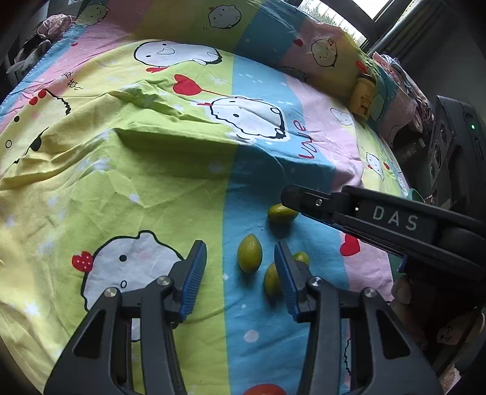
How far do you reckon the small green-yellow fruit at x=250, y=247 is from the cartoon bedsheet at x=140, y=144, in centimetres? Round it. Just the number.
11
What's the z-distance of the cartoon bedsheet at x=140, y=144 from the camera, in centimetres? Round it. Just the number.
12
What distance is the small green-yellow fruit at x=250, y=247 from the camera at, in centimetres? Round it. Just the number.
13
